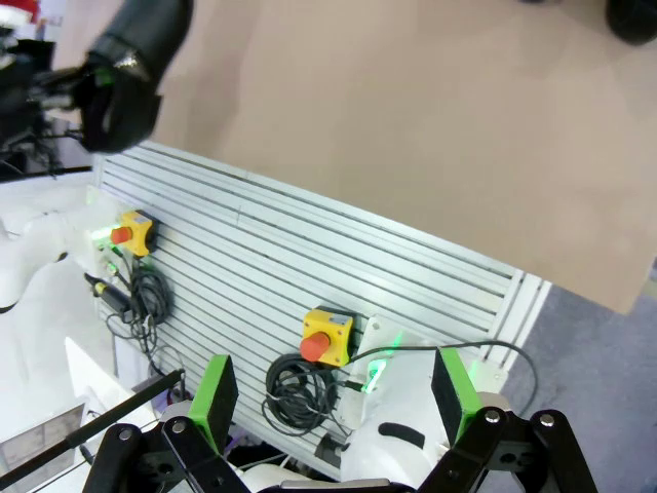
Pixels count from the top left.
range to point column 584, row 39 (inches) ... 11
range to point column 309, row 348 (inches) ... 22
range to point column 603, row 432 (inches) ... 43
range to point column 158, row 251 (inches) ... 31
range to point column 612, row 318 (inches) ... 41
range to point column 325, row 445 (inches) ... 27
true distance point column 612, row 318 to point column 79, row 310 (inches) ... 77
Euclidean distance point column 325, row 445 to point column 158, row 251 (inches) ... 22
